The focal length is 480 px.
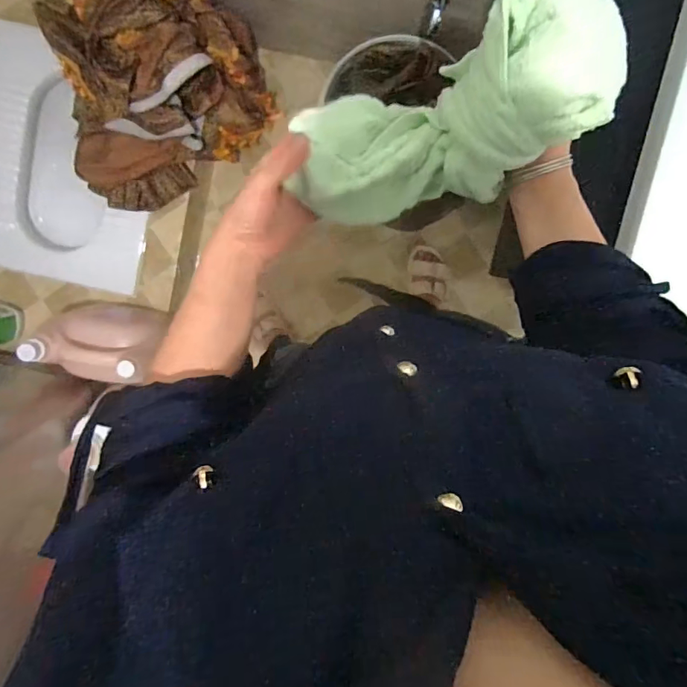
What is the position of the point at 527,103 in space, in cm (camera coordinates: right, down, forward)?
(13.4, -17.6, 34.1)

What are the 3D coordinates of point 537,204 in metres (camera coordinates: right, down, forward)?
(0.174, -0.127, 0.430)

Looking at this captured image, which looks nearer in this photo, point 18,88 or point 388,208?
point 388,208

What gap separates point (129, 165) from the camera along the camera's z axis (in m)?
0.980

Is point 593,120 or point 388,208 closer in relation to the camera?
point 593,120

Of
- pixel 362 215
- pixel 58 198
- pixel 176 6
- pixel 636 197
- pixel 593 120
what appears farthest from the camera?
pixel 58 198

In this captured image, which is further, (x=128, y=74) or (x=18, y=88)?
(x=18, y=88)

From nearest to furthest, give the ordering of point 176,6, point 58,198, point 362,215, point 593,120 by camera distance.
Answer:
point 593,120 < point 362,215 < point 176,6 < point 58,198

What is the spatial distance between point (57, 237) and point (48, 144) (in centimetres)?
21.5

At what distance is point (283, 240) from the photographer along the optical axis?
0.420 m

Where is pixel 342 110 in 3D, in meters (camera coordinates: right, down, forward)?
(-0.002, -0.197, 0.386)

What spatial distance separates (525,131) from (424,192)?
111mm

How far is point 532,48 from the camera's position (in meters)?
0.317

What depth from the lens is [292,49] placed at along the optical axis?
1127 millimetres

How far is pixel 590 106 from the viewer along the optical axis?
33.3 centimetres

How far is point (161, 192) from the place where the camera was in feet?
3.395

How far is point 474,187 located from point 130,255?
0.985m

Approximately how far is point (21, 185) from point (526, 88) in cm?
115.3

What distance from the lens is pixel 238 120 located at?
3.248 feet

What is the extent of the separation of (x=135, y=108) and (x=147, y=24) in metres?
0.150

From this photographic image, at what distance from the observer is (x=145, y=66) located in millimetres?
827

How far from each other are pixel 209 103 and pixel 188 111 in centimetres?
4.6

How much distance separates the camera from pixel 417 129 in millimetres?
411
